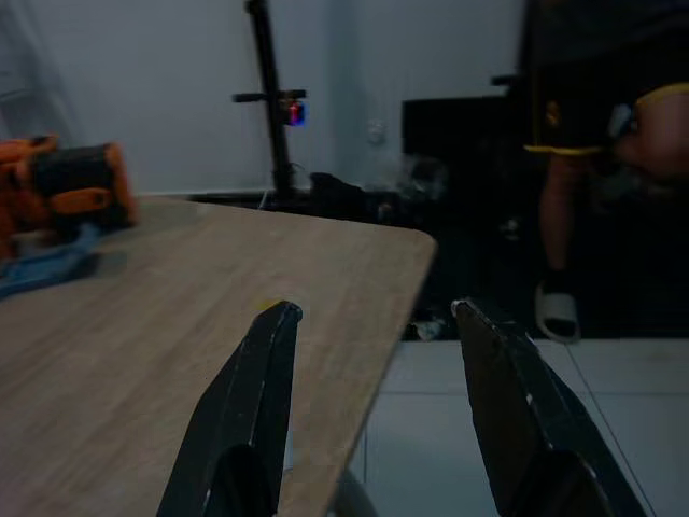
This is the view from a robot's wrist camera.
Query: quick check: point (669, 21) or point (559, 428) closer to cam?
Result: point (559, 428)
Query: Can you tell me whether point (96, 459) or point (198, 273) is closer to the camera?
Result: point (96, 459)
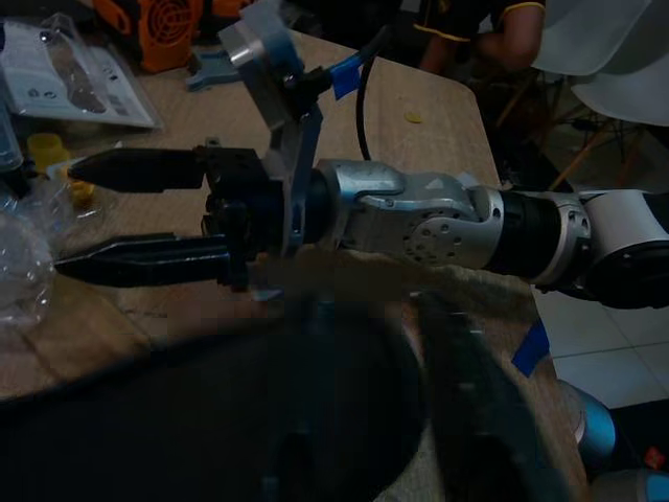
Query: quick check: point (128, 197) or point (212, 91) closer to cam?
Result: point (128, 197)
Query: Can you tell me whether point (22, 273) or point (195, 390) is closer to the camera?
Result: point (195, 390)
